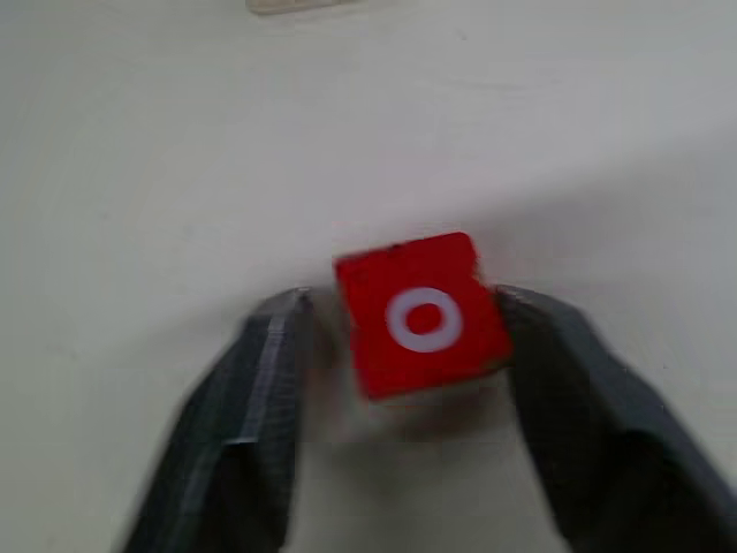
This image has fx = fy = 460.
The spot at pixel (x=265, y=387) is at a depth of 7 cm.
The spot at pixel (x=408, y=492) has a depth from the camera of 9 cm.
The spot at pixel (x=340, y=330) sits 11 cm from the camera.
Seen from the camera, the spot at pixel (x=418, y=427) lies at a depth of 10 cm.
Seen from the camera, the spot at pixel (x=507, y=286) lies at a depth of 11 cm.
From the lens, the spot at pixel (x=404, y=477) is about 9 cm away.
